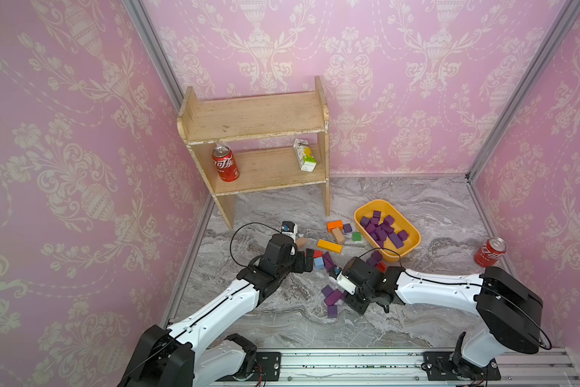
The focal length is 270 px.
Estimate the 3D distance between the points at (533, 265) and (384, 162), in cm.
66.7
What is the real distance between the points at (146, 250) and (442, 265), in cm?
97.7
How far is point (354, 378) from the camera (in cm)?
74.8
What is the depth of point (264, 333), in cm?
81.7
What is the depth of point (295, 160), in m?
0.968
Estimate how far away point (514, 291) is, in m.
0.468
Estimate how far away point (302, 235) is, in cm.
103.3
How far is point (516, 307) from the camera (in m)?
0.470
